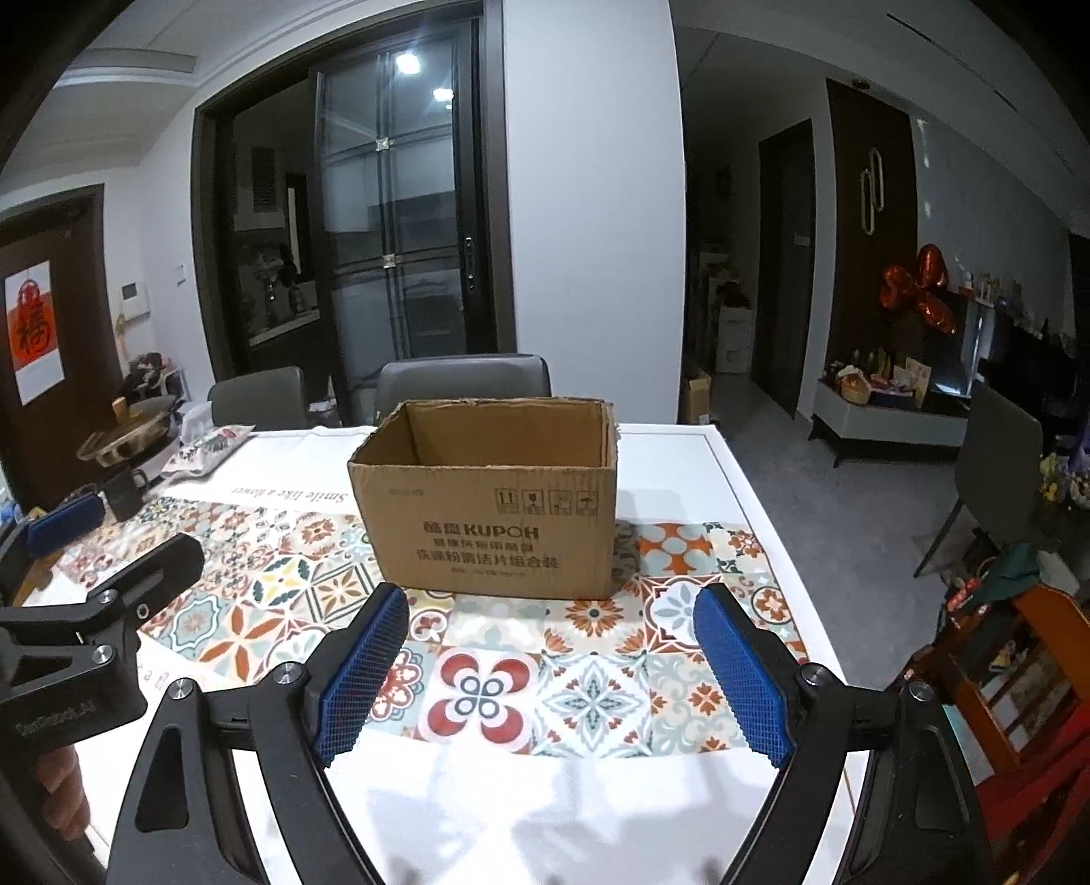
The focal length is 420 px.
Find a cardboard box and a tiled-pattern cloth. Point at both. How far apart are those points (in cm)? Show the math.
Cardboard box: pixel (475, 495), depth: about 33.7 cm
Tiled-pattern cloth: pixel (611, 677), depth: about 31.8 cm
Offset across the image: about 18.9 cm
Depth offset = 33.7 - 31.8 = 1.9 cm
Distance = sqrt(offset across the image^2 + depth offset^2) = sqrt(18.9^2 + 1.9^2) = 19.0 cm
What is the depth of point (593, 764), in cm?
25.0
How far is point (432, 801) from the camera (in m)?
0.22
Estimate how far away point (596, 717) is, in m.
0.28
